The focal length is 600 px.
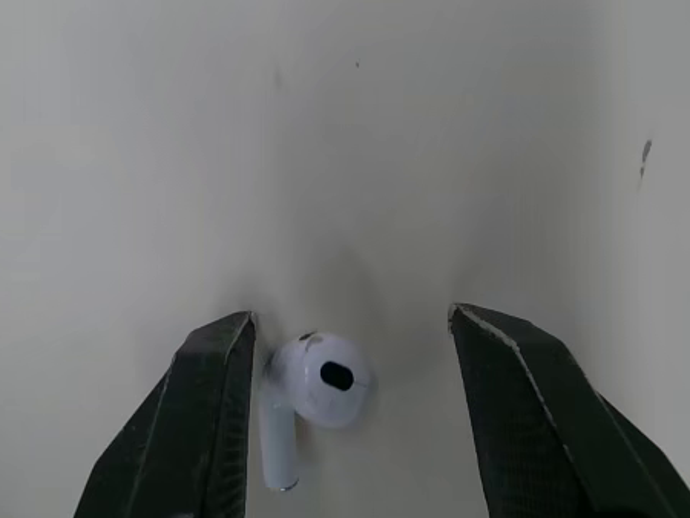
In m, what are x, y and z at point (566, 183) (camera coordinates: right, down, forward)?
(0.036, -0.012, 0.099)

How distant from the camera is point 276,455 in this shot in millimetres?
101

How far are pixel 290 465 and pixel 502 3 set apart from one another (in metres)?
0.082

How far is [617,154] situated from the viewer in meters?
0.099

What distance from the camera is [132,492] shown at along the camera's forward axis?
0.059 m

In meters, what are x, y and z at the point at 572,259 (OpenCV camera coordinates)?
(0.038, 0.000, 0.102)

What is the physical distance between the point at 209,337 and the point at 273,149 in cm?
3.3

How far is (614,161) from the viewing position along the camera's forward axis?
9.9cm

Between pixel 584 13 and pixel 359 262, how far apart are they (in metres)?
0.051

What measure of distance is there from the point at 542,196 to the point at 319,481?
0.061 metres

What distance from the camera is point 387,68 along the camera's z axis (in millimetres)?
93

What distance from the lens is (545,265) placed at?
102mm

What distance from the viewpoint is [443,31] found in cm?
9.2

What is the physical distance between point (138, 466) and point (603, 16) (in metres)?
0.091

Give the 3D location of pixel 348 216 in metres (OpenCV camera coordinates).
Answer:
(0.000, -0.007, 0.097)

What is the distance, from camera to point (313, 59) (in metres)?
0.092

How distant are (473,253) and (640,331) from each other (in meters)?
0.034

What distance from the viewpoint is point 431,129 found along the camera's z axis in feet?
0.313
